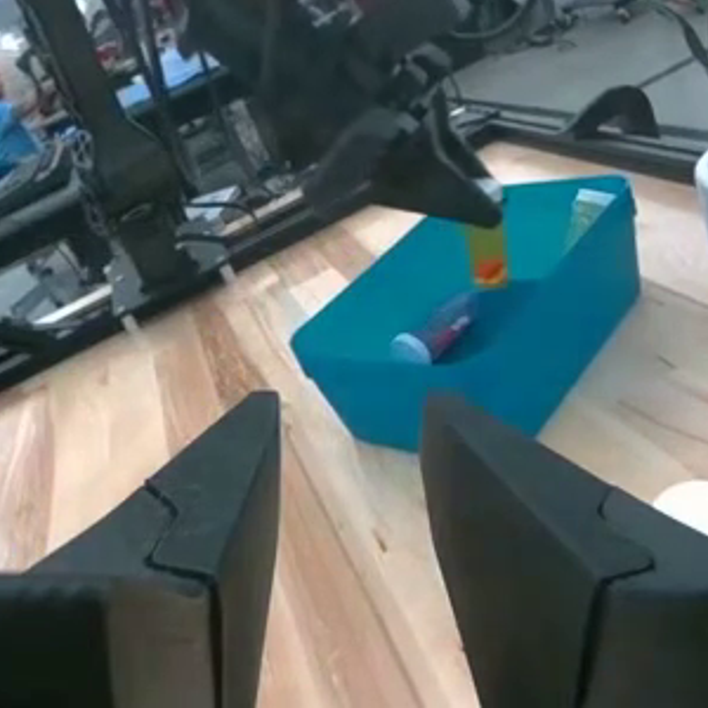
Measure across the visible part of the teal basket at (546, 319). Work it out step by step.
Real size: about 19.3 cm
Opposite edges: (357, 435), (631, 192)
Size in pixels = sqrt((631 - 357)^2 + (435 - 192)^2) = 366 px
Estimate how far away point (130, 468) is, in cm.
51.6
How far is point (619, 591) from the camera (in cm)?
5.7
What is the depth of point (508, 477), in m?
0.077
